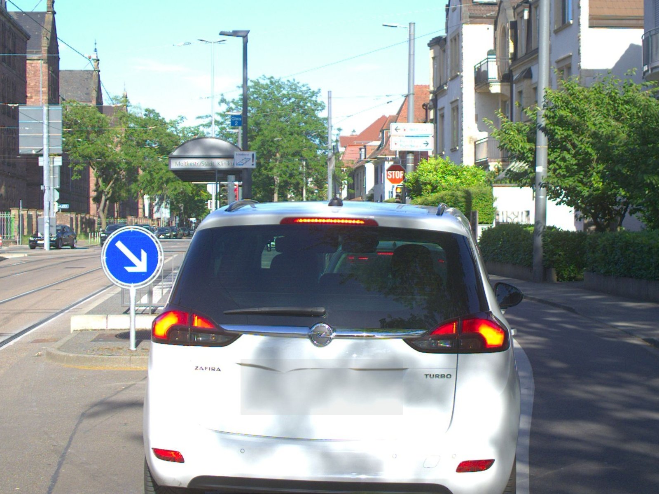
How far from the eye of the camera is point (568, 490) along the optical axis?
8.46 m

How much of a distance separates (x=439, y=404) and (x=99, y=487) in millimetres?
2654

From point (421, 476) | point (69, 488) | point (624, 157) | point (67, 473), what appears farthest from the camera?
point (624, 157)

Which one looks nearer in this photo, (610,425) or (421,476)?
(421,476)

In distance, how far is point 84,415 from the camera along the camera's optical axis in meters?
11.1

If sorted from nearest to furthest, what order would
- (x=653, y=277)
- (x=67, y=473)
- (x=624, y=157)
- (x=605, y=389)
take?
(x=67, y=473) → (x=605, y=389) → (x=653, y=277) → (x=624, y=157)

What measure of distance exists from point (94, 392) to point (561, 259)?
76.2ft

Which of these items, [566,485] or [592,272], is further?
[592,272]

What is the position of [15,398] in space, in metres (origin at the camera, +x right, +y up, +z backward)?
(-2.71, -1.30, -12.16)

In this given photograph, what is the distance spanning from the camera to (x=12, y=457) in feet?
30.3

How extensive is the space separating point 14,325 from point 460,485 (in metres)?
15.2

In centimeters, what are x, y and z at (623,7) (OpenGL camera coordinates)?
(1034, 836, -4970)

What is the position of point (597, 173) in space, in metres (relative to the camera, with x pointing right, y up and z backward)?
(6.52, 1.79, -34.43)

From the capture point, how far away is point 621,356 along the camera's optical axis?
16.9 metres

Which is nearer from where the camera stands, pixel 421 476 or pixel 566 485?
pixel 421 476

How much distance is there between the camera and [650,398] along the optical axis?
1301 centimetres

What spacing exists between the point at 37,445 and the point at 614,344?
35.5 feet

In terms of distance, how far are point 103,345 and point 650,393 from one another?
19.6ft

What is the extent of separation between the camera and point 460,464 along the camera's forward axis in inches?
244

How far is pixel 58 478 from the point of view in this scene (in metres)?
8.36

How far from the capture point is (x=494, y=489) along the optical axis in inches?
245

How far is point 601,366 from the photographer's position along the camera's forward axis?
15.7 m

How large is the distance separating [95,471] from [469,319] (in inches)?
128
